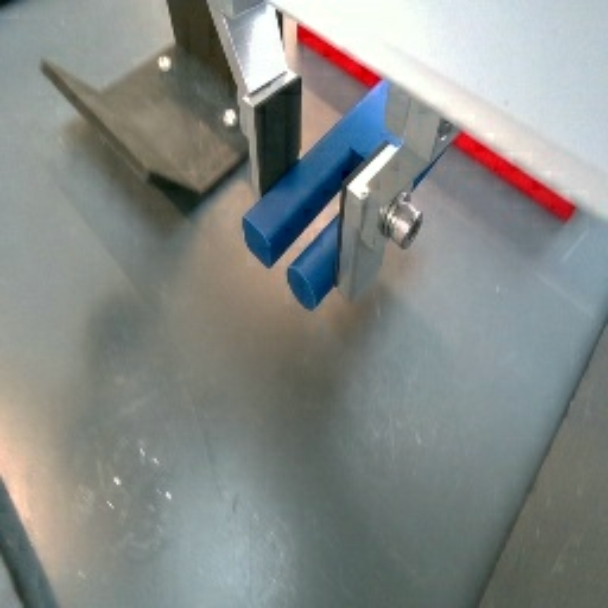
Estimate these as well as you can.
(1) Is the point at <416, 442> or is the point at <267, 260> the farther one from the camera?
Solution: point at <416, 442>
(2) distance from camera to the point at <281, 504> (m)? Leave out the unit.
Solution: 0.157
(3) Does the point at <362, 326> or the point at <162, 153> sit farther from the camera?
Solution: point at <162, 153>
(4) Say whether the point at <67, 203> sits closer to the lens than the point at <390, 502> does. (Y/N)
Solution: N
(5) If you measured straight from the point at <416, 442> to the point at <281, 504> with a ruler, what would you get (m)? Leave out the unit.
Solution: 0.064
